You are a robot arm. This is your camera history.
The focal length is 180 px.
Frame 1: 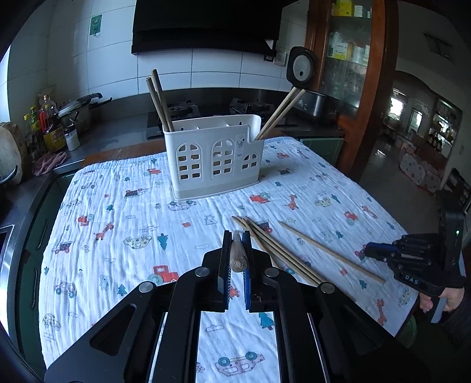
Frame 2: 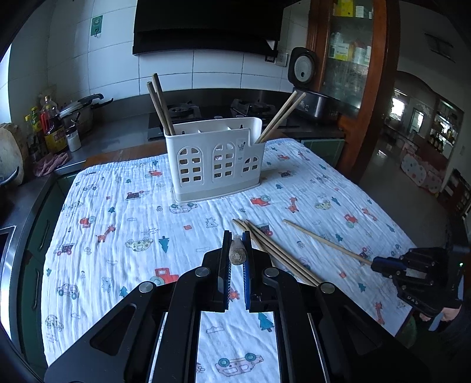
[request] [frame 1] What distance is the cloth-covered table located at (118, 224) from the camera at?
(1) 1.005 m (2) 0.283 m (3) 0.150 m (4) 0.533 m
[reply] 2
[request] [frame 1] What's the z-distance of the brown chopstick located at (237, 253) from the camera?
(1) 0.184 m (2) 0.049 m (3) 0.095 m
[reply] 3
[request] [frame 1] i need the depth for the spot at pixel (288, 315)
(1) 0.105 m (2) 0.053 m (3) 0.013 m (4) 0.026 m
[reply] 2
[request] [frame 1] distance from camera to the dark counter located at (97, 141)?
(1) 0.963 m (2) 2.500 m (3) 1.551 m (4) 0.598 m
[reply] 4
